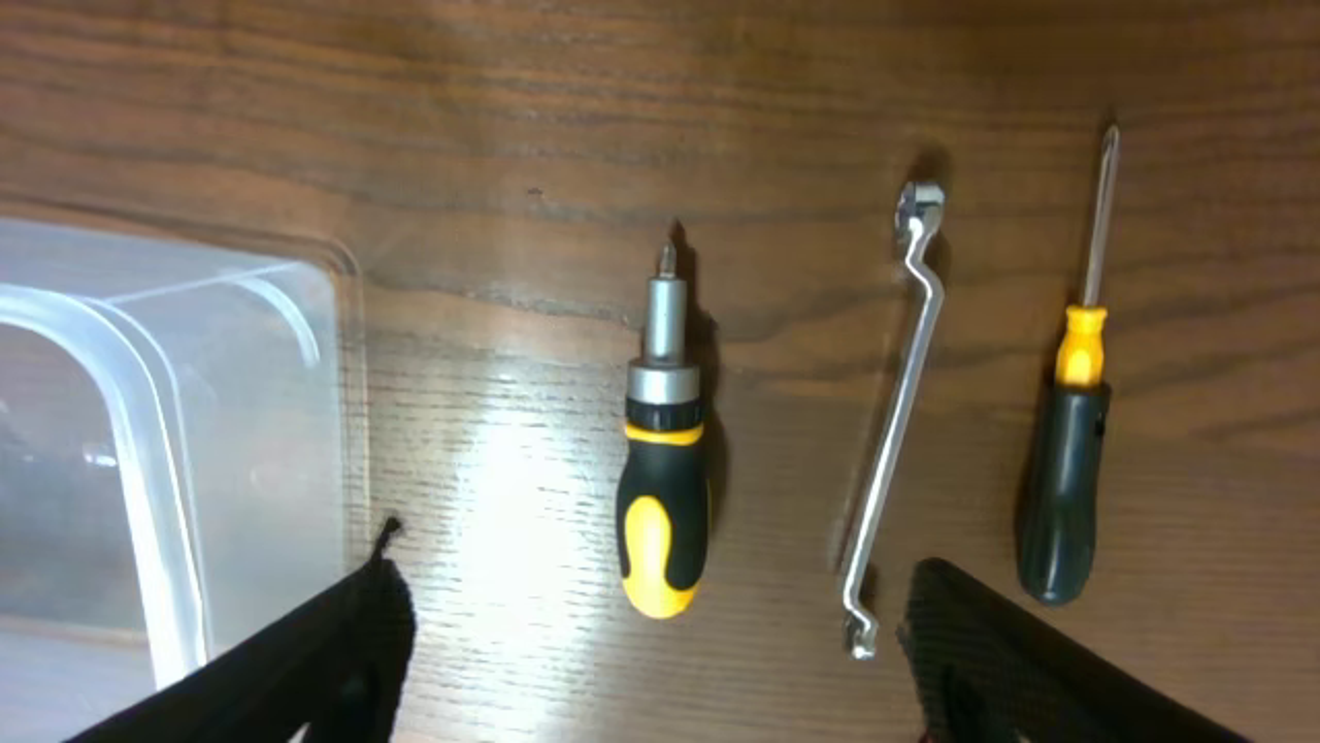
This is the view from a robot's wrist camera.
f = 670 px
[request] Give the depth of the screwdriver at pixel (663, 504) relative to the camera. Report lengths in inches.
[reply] 8.0 in, roughly.
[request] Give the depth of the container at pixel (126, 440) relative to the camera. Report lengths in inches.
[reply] 4.9 in, roughly.
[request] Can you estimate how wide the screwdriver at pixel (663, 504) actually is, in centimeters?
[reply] roughly 2.3 cm
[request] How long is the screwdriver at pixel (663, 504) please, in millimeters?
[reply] 117 mm.
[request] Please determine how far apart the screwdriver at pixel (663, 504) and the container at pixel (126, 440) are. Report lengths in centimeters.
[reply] Looks like 13.1 cm.
